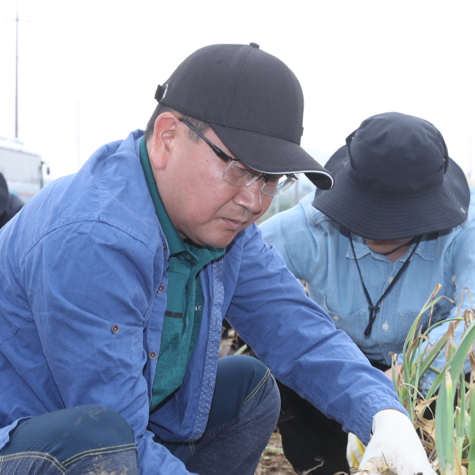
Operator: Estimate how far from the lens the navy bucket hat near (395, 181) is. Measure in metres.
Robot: 2.23
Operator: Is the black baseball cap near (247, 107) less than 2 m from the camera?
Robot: Yep
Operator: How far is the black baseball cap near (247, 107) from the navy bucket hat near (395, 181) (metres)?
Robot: 0.64
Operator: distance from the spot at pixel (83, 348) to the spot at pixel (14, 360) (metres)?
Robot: 0.13
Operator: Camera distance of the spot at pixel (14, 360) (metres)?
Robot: 1.70
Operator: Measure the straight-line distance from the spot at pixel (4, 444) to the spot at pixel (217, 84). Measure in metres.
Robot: 0.54
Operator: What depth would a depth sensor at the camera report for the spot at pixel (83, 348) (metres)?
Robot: 1.62
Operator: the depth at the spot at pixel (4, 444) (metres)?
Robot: 1.66
